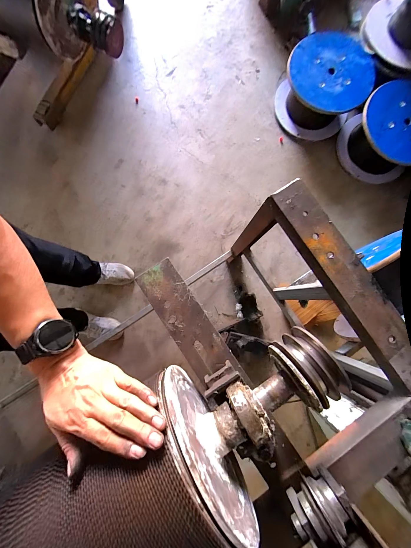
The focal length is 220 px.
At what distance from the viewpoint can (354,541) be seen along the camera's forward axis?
30.3 centimetres

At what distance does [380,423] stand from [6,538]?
1.940 ft

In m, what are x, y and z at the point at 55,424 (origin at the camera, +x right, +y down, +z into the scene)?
(-0.175, 0.176, 0.260)

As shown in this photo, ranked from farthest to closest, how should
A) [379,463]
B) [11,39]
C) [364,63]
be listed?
[364,63] → [11,39] → [379,463]

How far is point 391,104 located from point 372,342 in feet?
4.103

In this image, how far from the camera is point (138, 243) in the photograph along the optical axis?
115.1 centimetres

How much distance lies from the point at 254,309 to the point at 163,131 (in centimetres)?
108.1

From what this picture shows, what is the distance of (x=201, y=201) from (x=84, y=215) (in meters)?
0.613

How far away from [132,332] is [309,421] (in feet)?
3.225

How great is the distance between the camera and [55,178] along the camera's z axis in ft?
3.869

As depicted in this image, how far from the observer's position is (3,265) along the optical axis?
0.891ft

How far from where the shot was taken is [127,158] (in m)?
1.209

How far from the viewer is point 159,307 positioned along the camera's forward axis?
0.435 m

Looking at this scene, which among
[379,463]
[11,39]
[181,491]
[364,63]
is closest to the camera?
[181,491]

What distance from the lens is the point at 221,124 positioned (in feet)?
4.110

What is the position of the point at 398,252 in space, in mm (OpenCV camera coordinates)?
(549, -62, 633)

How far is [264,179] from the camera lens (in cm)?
123.3

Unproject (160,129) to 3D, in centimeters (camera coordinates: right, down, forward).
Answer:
(-24.7, -79.5, 122.7)

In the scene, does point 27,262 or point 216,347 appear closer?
point 27,262

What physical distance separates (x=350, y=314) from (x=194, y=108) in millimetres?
1368

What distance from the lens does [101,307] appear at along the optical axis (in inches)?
43.51

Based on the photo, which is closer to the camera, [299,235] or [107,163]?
[299,235]

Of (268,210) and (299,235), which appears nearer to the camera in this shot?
(299,235)
